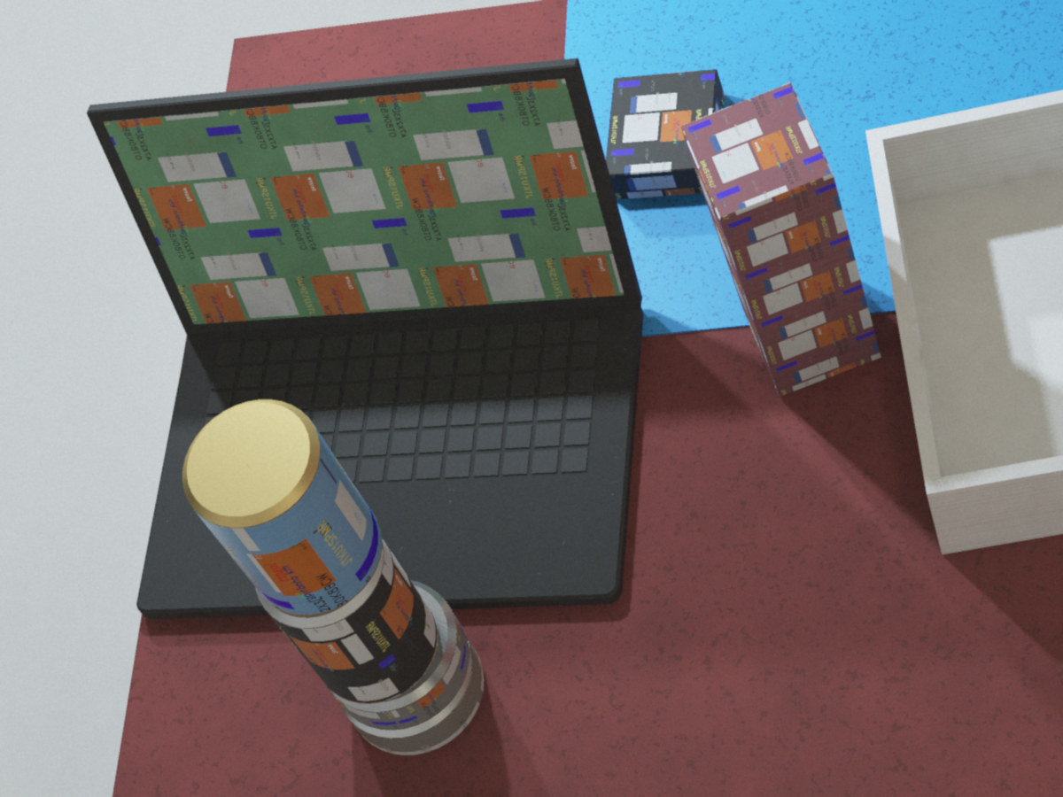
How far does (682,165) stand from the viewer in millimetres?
1557

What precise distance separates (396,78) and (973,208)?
377 millimetres

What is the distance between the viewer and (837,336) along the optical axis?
1444 mm

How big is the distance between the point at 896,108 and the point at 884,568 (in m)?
0.337

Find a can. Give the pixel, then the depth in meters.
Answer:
(283,506), 1.187 meters

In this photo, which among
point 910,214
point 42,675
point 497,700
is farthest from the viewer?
point 42,675

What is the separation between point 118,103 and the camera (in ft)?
4.862

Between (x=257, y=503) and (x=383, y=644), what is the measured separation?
6.30 inches

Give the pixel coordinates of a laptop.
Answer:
(401, 318)

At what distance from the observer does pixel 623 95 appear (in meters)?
1.600

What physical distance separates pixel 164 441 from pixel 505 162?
45.05 inches

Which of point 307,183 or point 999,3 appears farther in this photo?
point 999,3

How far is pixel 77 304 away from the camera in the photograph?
2654mm

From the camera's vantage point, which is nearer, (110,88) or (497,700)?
(497,700)

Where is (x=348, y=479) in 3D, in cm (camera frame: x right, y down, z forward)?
(-9.6, 4.2, 124.8)

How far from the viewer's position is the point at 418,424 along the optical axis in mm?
1526

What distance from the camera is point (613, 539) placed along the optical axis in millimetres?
1446

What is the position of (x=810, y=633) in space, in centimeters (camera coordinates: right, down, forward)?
(16.3, 13.8, 139.6)

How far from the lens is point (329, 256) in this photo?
1.540 metres
